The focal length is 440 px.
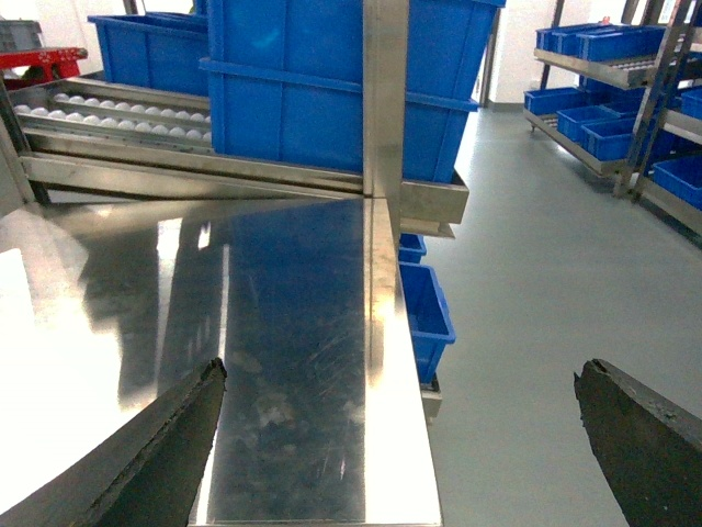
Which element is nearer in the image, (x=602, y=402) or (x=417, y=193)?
(x=602, y=402)

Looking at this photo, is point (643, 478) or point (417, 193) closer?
point (643, 478)

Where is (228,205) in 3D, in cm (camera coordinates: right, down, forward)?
(-21.6, -11.3, 73.1)

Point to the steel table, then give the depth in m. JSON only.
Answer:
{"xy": [297, 331], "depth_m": 0.446}

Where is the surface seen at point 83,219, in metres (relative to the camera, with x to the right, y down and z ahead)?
(-0.434, -0.086, 0.690)

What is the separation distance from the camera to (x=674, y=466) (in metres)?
0.07

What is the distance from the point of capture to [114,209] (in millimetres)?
723

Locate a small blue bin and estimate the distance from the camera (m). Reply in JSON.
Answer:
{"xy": [427, 313], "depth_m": 1.274}

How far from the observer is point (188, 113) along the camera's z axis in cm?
112.0

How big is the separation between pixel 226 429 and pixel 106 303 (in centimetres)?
24.4

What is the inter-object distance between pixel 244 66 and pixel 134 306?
0.46m

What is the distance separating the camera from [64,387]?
14.83 inches

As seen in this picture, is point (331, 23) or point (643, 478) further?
point (331, 23)

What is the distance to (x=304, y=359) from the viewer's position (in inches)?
16.12

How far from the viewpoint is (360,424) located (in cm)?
34.4

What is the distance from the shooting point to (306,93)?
2.486 ft

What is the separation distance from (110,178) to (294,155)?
0.32 meters

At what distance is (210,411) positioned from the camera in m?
0.10

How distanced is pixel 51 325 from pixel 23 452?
0.546 ft
